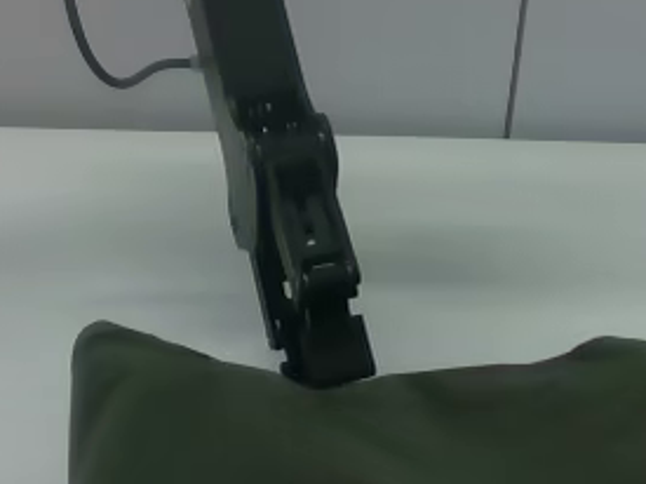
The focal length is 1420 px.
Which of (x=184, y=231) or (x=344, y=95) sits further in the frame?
(x=344, y=95)

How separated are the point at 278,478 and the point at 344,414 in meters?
0.056

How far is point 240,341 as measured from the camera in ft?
1.737

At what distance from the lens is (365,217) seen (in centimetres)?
66.0

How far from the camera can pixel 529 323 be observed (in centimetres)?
56.3

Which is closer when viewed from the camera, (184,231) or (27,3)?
(184,231)

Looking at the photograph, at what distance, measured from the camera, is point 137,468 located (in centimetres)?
41.3

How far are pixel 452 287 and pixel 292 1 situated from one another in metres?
0.234

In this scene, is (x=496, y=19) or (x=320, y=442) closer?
(x=320, y=442)

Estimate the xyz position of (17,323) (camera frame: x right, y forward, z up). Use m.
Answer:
(-0.113, 0.531, -0.030)

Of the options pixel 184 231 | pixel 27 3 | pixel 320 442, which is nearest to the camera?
pixel 320 442

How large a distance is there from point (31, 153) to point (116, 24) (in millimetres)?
90

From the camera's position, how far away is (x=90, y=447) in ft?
1.399

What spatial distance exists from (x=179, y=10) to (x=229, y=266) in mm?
209

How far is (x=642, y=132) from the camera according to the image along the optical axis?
0.814 m

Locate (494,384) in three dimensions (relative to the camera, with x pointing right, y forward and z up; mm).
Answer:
(60, 492, -50)

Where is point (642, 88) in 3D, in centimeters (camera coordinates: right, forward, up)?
(18.0, 80.4, 8.7)

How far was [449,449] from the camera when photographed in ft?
1.468

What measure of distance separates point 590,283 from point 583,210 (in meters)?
0.091

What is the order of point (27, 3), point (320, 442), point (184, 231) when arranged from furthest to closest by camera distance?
point (27, 3), point (184, 231), point (320, 442)

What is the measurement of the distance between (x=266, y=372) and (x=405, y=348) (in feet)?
0.224

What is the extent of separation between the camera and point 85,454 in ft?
1.387

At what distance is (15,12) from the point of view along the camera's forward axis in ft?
2.426
